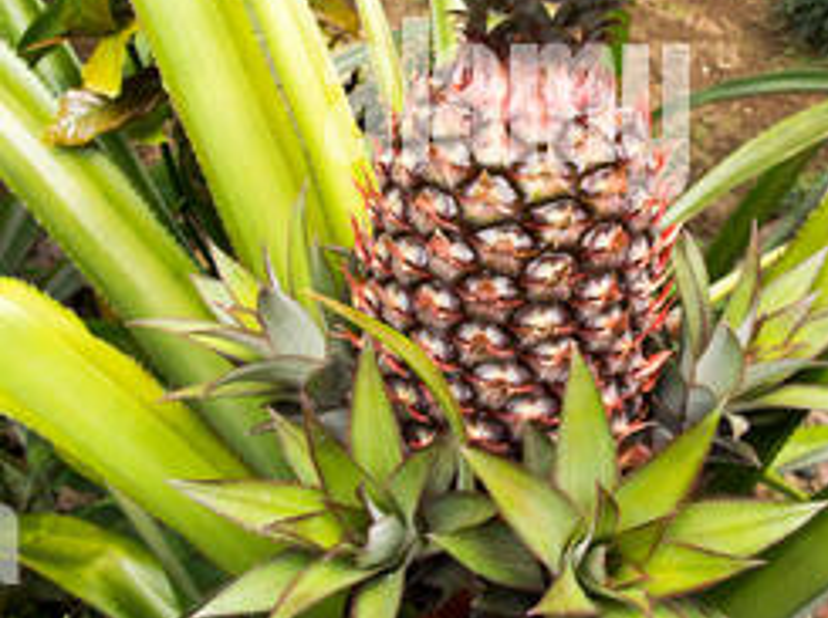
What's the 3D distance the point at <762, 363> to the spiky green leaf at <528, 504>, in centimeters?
Looks like 11 cm.
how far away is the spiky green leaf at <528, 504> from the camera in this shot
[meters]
I'd estimate 0.52 m.
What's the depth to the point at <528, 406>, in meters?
0.57 m.
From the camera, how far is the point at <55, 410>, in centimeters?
Close to 57 cm.
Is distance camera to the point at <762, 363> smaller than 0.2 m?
no
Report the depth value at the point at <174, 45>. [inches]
That's 24 in.
